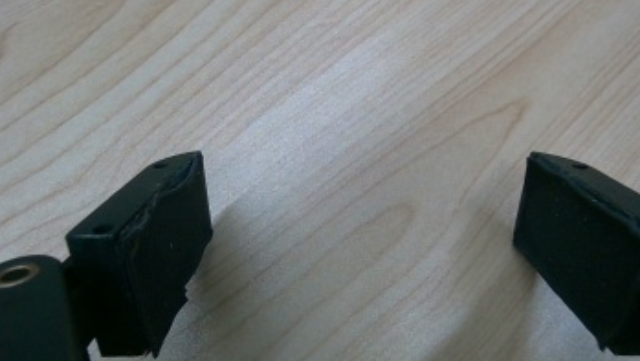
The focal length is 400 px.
Pixel (176, 292) is at a depth of eight centimetres.
The depth of pixel (186, 321) is nine centimetres.
Measured point to point, pixel (349, 292) and pixel (386, 295) are one centimetre apart.
The distance from pixel (176, 292) to pixel (186, 321) is two centimetres.
In camera coordinates, pixel (464, 123) has a depth of eleven centimetres.
